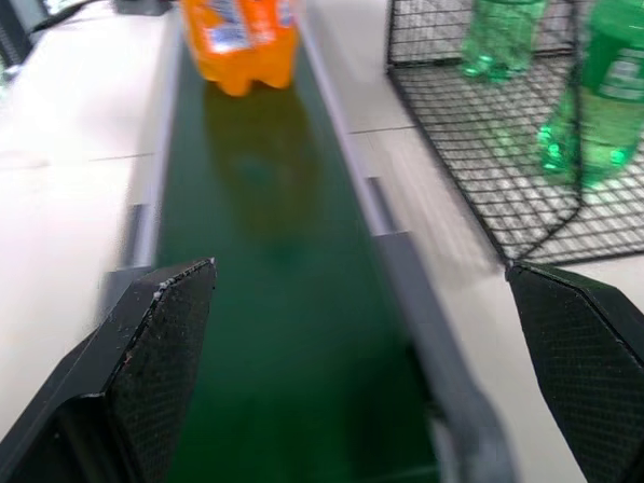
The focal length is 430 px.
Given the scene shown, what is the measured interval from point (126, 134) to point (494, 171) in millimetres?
294

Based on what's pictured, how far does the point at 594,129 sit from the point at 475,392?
0.206 metres

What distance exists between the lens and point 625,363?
63mm

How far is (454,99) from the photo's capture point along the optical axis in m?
0.370

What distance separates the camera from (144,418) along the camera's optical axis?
64 mm

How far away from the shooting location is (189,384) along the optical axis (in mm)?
81

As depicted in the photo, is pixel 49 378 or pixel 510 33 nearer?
pixel 49 378

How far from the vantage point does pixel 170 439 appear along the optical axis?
73 mm

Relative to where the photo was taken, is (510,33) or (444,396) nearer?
(444,396)

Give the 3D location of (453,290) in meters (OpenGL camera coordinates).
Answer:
(0.068, -0.025, -0.222)

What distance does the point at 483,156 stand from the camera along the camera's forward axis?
1.028ft

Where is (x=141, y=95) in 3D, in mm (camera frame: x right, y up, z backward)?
(-170, 138, -400)

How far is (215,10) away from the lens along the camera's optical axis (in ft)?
0.843

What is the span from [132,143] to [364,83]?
20.7cm

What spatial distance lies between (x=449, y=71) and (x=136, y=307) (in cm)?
40.6

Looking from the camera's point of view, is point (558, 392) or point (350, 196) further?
point (350, 196)

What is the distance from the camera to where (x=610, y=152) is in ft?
0.866

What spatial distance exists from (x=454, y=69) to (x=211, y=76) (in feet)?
0.782

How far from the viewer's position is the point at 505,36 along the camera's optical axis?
13.98 inches

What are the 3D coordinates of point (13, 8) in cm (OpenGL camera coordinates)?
(-55.1, 41.8, -75.3)

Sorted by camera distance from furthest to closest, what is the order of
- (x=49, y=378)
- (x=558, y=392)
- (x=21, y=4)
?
(x=21, y=4), (x=558, y=392), (x=49, y=378)

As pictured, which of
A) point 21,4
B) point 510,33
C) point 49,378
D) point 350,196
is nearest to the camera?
point 49,378

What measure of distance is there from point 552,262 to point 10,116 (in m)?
0.458
